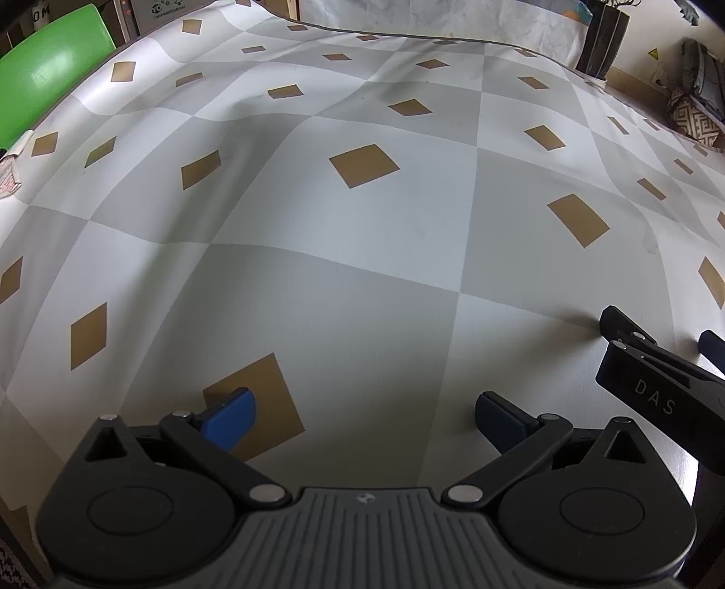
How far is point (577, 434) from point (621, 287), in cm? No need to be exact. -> 16
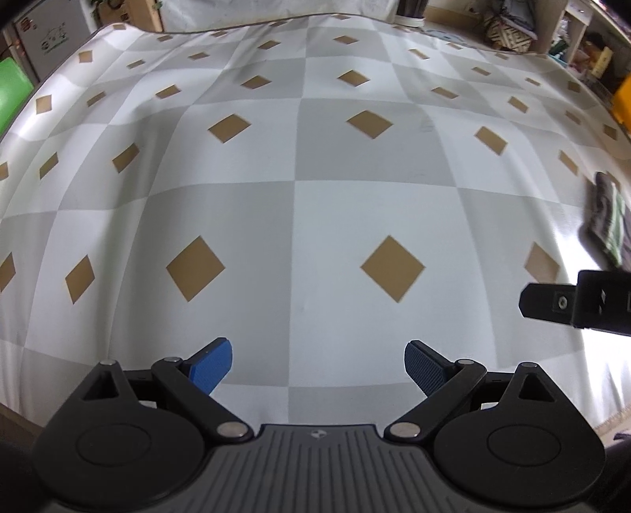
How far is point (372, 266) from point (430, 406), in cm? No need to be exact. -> 18
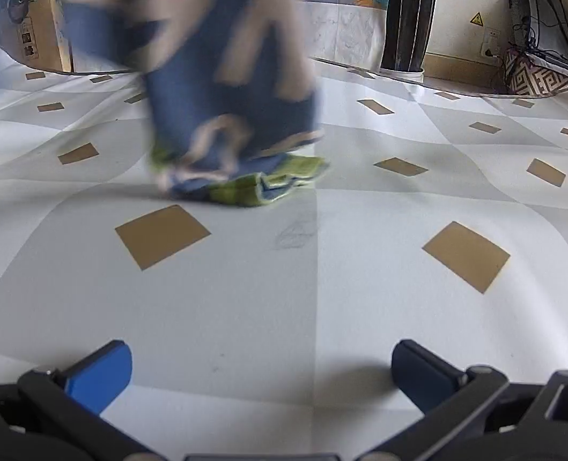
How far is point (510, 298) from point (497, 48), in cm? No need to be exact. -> 197
